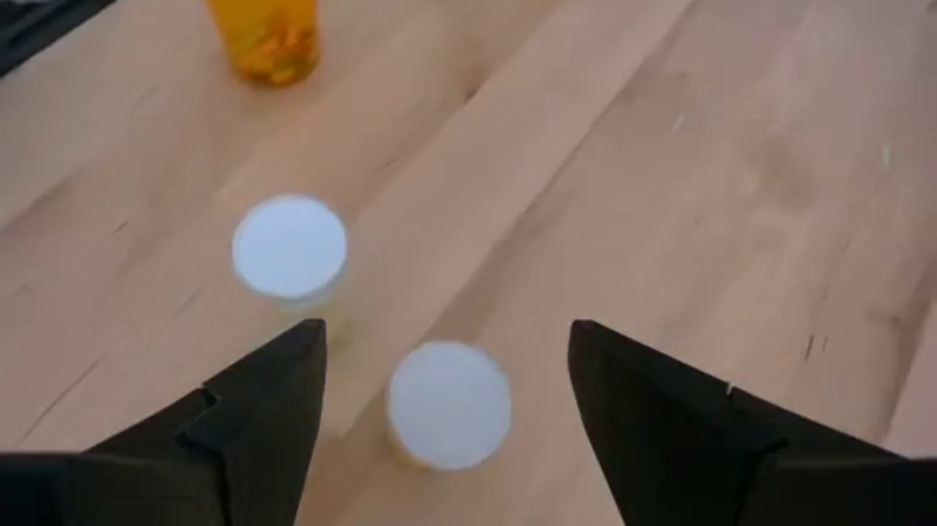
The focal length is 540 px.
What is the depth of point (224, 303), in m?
0.18
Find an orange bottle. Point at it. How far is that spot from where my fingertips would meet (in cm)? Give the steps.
Where the fingertips would meet: at (456, 337), depth ≈ 10.9 cm
Orange bottle: at (260, 12), depth ≈ 18.4 cm
Forward = object depth - fingertip depth = 18.4 - 10.9 = 7.5 cm
Right of the fingertips ≈ -6.1 cm
Down from the fingertips ≈ -10.0 cm
Distance = √(forward² + right² + down²) = √(7.5² + (-6.1)² + (-10.0)²) = 13.9 cm
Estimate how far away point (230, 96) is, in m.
0.21
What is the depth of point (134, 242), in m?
0.19
